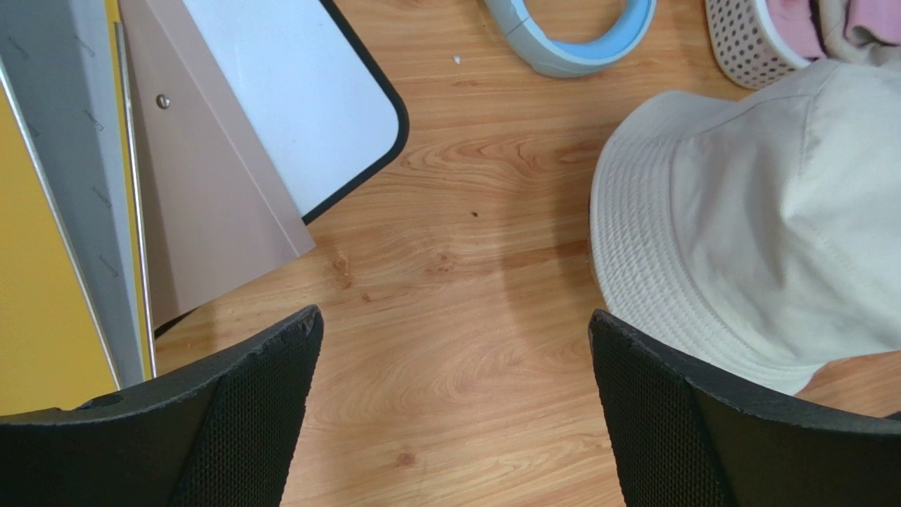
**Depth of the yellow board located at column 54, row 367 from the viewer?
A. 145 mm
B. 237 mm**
B.

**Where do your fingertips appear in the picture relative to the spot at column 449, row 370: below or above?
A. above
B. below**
A.

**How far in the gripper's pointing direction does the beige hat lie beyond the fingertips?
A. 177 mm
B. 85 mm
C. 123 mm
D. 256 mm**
C.

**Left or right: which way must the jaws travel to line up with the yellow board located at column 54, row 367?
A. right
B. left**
B.

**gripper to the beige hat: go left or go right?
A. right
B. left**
A.

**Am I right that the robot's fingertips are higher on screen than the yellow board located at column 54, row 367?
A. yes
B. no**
A.

